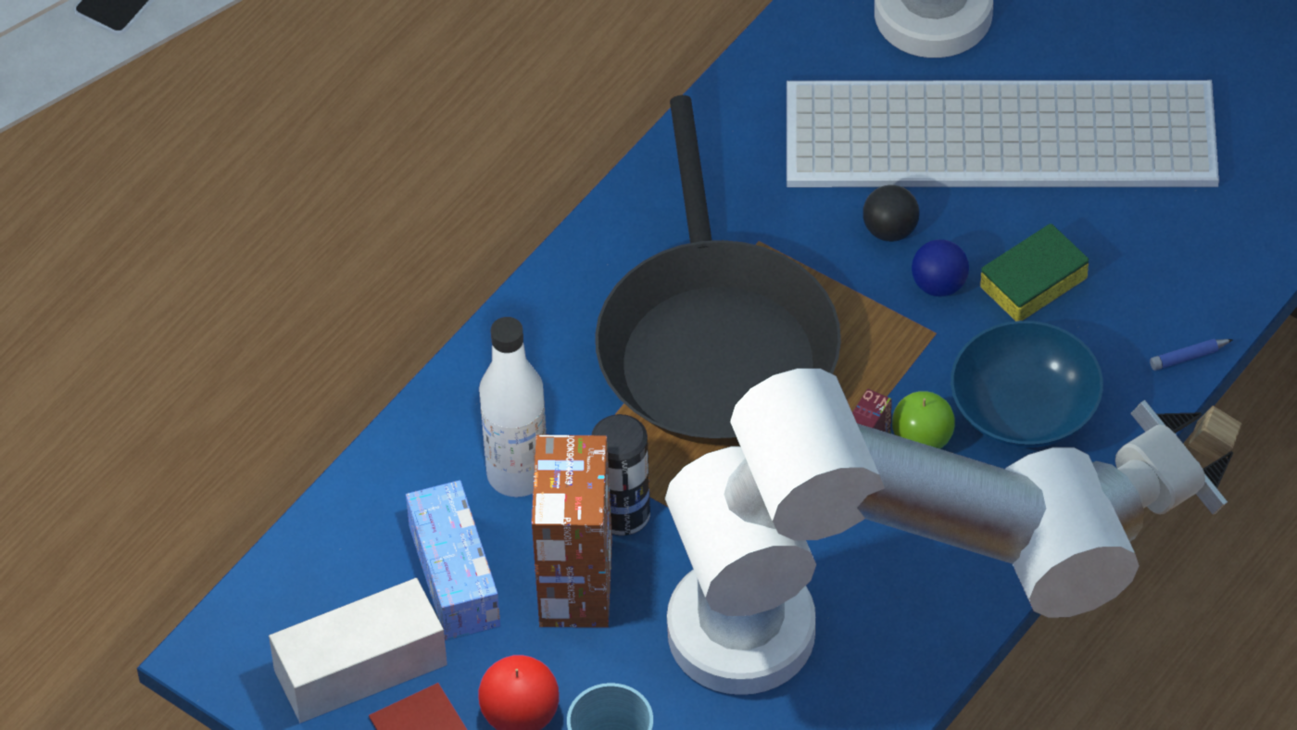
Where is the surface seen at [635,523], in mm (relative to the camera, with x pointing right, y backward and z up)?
(-12, -4499, -152)

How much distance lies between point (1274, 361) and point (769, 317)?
97.0 cm

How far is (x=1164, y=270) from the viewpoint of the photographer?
15.375 ft

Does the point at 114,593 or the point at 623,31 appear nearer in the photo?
the point at 114,593

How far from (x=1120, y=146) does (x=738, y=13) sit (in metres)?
1.071

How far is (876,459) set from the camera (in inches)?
165.99

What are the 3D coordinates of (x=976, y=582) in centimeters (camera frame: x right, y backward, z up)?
(31.2, -447.4, -20.6)

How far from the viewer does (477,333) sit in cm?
465.9

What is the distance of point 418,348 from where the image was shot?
17.899ft

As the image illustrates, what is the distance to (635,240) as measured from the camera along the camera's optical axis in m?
4.723

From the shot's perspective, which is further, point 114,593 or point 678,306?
point 114,593

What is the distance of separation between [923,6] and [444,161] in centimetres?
95.8

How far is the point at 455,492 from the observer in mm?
4478

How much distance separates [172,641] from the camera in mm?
4454

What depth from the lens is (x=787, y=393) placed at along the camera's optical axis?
166.05 inches

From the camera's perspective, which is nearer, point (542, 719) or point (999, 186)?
point (542, 719)

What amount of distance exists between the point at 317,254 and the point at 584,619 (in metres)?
1.206
